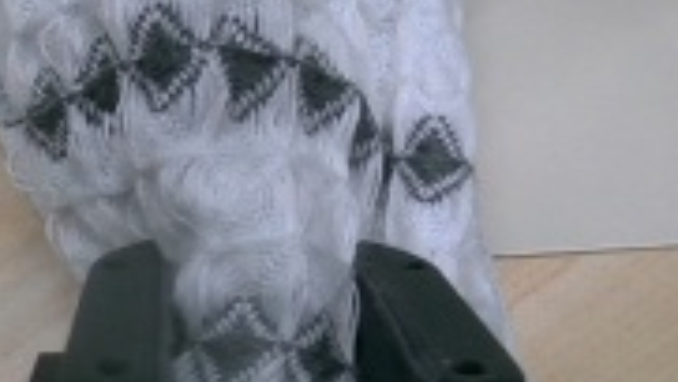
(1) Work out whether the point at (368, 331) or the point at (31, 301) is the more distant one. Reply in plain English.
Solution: Comparing the point at (368, 331) with the point at (31, 301), the object at greater depth is the point at (31, 301).
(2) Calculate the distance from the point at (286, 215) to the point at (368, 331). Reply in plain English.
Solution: The vector from the point at (286, 215) to the point at (368, 331) has a length of 1.6 centimetres.
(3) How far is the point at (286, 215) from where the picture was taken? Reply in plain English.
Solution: From the lens, the point at (286, 215) is about 9.2 centimetres away.
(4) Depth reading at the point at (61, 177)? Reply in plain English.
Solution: From the lens, the point at (61, 177) is about 10.0 centimetres away.
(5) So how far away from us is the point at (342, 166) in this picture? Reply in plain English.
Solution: The point at (342, 166) has a depth from the camera of 10.1 centimetres.
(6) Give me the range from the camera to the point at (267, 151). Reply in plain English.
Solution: From where the picture was taken, the point at (267, 151) is about 9.6 centimetres away.
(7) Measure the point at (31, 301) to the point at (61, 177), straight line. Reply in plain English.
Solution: Between the point at (31, 301) and the point at (61, 177), the distance is 2.5 centimetres.
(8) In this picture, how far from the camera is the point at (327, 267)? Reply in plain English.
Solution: The z-distance from the camera to the point at (327, 267) is 9.2 centimetres.
